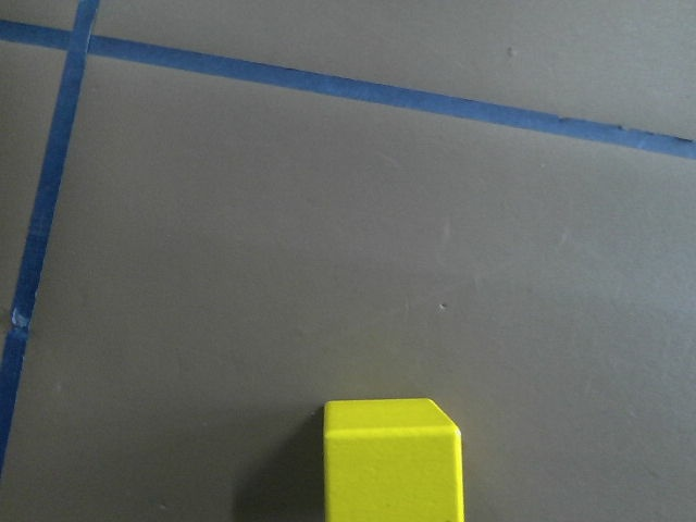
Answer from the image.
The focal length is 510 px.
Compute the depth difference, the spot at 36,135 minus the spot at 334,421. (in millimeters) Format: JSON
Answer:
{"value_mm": 40}
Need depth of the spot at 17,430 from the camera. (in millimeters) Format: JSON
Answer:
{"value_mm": 223}
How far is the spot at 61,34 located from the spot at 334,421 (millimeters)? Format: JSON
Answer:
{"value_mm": 219}
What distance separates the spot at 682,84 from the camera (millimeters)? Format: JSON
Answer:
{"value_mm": 251}
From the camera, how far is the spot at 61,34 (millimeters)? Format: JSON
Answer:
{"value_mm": 239}
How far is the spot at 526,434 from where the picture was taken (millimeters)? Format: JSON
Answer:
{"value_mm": 234}
